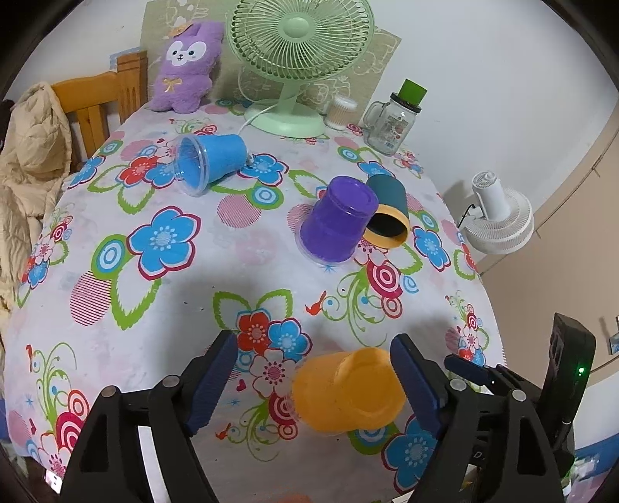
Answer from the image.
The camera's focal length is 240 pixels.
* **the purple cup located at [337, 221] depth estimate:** 219 millimeters
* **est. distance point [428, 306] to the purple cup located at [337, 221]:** 169 millimeters
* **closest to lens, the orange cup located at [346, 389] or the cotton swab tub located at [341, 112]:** the orange cup
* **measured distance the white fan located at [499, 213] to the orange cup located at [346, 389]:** 781 millimeters
